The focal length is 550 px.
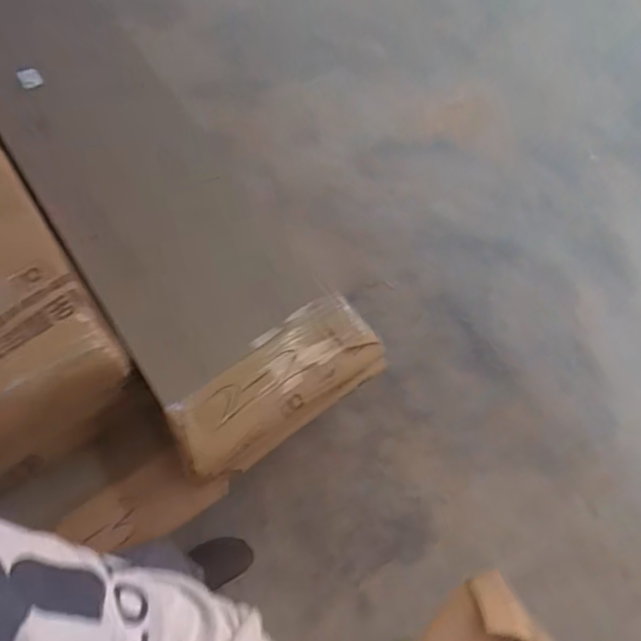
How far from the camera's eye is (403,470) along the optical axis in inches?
52.22

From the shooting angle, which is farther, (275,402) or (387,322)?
(387,322)

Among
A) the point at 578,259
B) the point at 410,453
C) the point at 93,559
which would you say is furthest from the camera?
the point at 578,259

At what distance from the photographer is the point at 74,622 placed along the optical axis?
25.2 centimetres

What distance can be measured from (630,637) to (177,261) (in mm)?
1244

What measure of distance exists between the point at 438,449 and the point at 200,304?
67.0 centimetres

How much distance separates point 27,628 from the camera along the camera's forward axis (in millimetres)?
229

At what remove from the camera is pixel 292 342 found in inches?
40.96

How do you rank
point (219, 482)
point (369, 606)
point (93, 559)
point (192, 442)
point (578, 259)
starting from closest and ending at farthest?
point (93, 559) < point (192, 442) < point (219, 482) < point (369, 606) < point (578, 259)

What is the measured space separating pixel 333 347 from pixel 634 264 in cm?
96.0

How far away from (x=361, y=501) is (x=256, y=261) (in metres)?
0.606

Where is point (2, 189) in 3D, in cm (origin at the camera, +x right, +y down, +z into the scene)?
(-58.5, -24.1, 101.7)

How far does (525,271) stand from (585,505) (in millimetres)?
625

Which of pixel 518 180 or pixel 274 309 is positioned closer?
pixel 274 309

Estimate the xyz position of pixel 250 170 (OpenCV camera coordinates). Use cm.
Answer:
(-18.3, -39.2, 144.8)

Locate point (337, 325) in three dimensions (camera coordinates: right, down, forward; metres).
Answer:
(0.033, 0.009, 1.050)

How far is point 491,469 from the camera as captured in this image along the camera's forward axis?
1.311 m

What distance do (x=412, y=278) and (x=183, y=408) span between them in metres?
0.799

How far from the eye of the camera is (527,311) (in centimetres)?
150.1

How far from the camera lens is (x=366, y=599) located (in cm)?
120.4

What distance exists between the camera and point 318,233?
1.518 meters

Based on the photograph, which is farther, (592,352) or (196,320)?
(592,352)

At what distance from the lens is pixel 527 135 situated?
5.658 feet
